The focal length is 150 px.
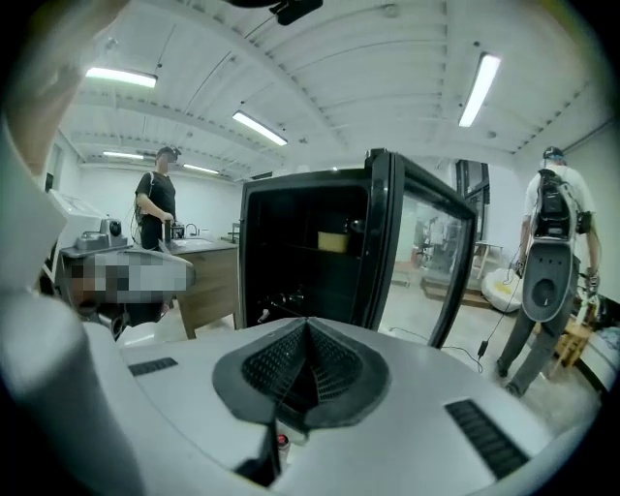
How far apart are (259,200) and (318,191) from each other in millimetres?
210

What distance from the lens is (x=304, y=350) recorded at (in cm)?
10.0

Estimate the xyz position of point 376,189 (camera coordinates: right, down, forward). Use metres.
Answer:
(0.115, -0.091, 0.231)

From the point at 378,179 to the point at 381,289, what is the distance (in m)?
0.190

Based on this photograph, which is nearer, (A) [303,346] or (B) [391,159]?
(A) [303,346]

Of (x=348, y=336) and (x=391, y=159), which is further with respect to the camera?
(x=391, y=159)

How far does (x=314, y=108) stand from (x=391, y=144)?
172.6 centimetres

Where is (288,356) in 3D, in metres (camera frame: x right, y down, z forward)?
(-0.015, 0.080, 0.087)

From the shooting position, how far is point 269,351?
0.239ft

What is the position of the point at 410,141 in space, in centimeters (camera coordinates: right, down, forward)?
(196.4, -195.4, 219.3)

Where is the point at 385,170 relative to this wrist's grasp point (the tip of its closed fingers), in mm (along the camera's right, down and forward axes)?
(134, -174, 110)

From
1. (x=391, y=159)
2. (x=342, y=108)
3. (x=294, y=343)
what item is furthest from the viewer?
(x=342, y=108)

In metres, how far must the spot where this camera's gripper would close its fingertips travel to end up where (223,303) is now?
1.342

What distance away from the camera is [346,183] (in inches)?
11.11

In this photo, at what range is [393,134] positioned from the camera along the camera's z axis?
7.093 ft

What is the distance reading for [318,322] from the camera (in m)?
0.102

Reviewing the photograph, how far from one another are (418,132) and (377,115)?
799 millimetres

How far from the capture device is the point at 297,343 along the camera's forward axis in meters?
0.096

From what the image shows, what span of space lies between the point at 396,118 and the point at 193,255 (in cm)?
320.0

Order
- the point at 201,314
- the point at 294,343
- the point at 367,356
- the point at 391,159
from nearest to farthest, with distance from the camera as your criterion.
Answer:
the point at 367,356 → the point at 294,343 → the point at 391,159 → the point at 201,314

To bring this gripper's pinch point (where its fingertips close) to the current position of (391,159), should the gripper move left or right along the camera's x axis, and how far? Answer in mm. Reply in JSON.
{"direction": "right", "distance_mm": 145}

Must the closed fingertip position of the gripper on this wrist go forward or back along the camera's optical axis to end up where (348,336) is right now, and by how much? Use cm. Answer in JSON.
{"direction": "back", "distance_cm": 2.6}

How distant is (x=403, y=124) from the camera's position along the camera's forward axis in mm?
1823

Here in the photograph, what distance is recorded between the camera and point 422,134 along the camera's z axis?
6.070 feet

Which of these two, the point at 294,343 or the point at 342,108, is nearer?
the point at 294,343

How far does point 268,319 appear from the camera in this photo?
531mm

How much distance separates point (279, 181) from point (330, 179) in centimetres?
14.4
